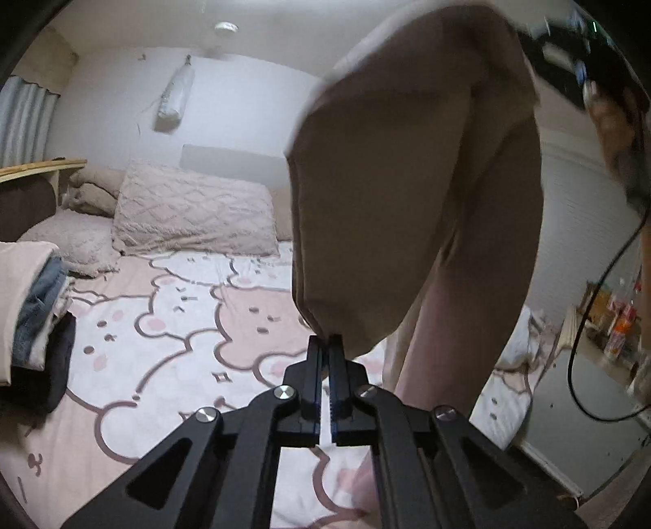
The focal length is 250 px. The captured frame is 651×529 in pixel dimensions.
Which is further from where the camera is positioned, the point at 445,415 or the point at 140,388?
the point at 140,388

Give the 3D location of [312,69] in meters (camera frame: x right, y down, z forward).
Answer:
(-0.055, -1.204, 1.075)

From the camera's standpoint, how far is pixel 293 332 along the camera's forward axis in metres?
0.537

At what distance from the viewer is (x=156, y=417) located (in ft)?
0.816

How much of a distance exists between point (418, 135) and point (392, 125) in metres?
0.011

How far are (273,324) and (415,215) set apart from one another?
0.495 m

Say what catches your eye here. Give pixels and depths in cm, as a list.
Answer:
- bear-print cover (171, 338): 41.2 cm
- dusty-pink garment (407, 195): 9.2 cm

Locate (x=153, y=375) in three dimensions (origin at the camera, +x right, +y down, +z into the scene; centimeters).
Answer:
(-27.2, 15.7, 31.5)

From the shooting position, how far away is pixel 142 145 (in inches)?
34.85

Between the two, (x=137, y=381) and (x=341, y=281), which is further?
(x=137, y=381)

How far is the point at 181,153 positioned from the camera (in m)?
1.017

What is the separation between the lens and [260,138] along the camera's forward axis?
1197mm

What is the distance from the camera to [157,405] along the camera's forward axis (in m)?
0.268

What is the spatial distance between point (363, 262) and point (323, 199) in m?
0.033

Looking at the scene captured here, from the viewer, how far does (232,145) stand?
1.142 metres

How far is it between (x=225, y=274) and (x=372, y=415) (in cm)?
72.7

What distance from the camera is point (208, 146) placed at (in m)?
1.078

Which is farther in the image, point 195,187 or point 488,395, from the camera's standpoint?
point 195,187
